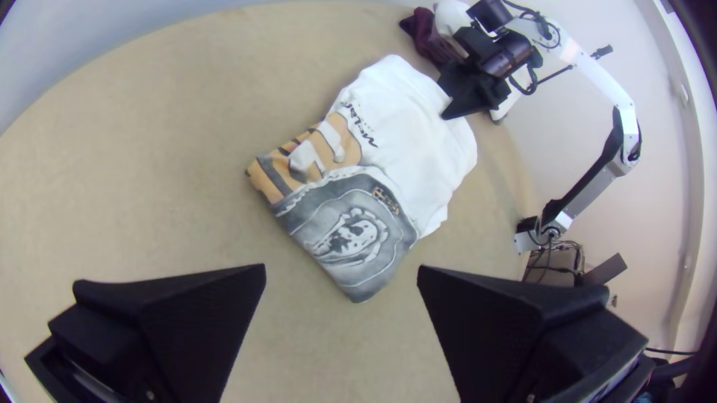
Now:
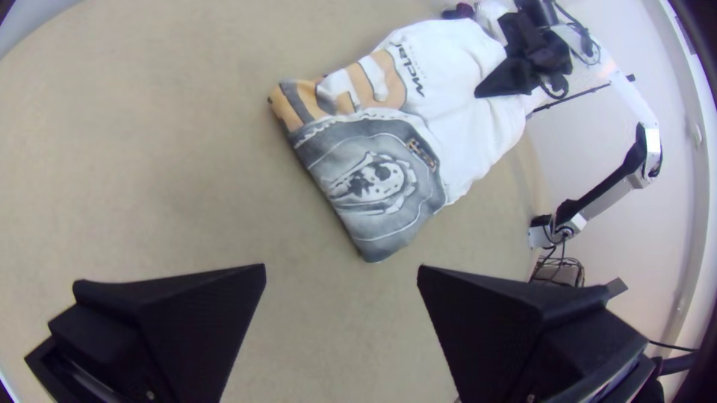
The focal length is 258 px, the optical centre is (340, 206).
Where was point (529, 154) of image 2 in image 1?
[510, 154]
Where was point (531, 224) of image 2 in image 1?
[517, 229]
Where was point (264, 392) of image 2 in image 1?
out of view
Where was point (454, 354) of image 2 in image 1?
on the gripper
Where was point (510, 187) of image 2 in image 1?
[490, 200]
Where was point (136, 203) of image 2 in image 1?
hidden
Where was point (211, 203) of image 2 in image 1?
hidden
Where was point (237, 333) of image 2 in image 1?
on the gripper
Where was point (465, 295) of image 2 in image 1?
on the gripper
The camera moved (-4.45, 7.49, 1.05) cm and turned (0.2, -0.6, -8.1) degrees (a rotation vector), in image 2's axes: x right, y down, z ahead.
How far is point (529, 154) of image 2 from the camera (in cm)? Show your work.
In image 1: (510, 154)
Lens distortion: too large to triangulate
Depth ≈ 58.6 cm
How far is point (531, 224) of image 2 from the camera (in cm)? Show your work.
In image 1: (517, 229)
Lens distortion: too large to triangulate
Depth ≈ 51.0 cm
